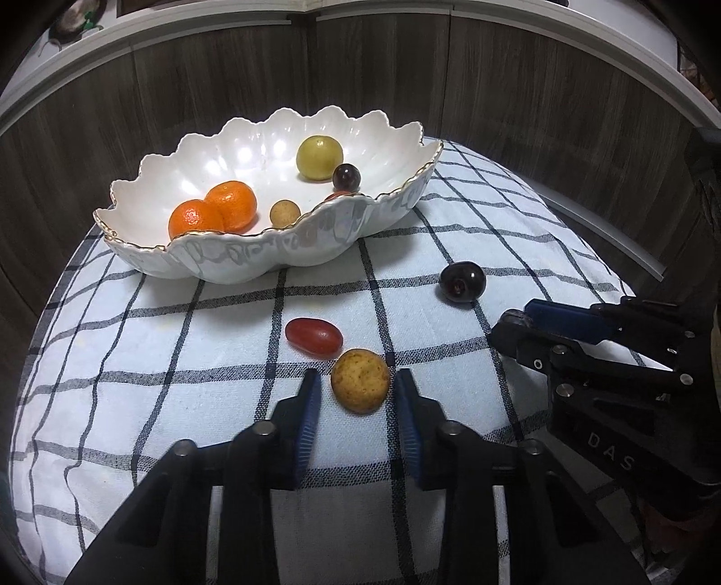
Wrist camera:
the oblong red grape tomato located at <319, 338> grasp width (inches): 0.7
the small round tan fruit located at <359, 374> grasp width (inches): 1.0
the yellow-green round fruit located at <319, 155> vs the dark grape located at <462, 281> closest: dark grape
